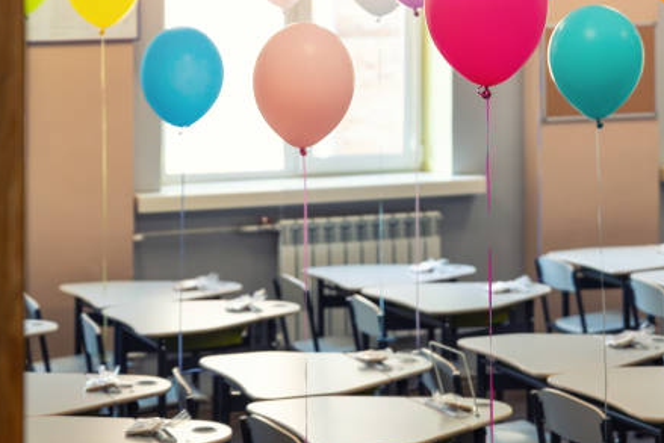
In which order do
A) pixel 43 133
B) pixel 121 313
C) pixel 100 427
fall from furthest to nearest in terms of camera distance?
pixel 43 133 → pixel 121 313 → pixel 100 427

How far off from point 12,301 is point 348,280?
494 centimetres

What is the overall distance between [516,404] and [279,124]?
3.16m

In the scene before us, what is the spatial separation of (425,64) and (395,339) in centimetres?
244

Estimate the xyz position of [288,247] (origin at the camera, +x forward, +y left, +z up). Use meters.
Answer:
(6.82, 0.28, -0.16)

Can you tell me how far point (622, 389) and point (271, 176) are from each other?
3.65m

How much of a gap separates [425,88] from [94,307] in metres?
3.03

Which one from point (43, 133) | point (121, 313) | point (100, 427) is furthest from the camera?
point (43, 133)

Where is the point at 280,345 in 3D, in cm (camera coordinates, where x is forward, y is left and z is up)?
(614, 29, -71)

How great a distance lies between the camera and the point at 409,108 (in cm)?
756

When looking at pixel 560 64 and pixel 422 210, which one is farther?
pixel 422 210

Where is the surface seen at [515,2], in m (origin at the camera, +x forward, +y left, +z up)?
(3.20, -0.55, 0.66)

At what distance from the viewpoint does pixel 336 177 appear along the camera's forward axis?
735 cm

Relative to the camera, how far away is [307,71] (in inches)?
149

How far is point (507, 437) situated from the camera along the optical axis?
445cm

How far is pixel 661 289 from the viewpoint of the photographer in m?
5.37

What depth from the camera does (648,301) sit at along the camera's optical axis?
18.2ft

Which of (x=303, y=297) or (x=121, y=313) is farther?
(x=303, y=297)

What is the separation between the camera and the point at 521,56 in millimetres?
3356

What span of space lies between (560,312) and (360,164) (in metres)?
1.72

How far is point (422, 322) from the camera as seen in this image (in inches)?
219

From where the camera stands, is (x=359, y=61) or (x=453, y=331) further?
(x=359, y=61)

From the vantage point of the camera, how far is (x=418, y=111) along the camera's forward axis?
24.9ft
